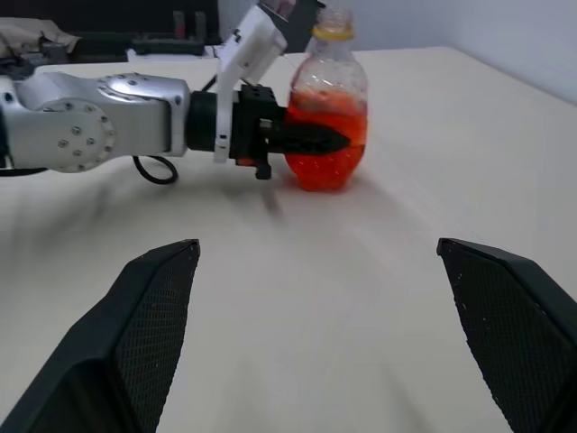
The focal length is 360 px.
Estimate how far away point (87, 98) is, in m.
0.238
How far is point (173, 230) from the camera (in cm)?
28.7
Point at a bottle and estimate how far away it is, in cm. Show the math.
Pixel: (329, 87)
Edges: (290, 98), (367, 100)
Size in pixels = sqrt((367 - 290)^2 + (100 - 98)^2) = 77 px
Actual size ≈ 6.5 cm
Distance = focal length * actual size / size in pixels = 360 * 6.5 / 77 = 30.4 cm
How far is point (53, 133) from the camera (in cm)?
23.4
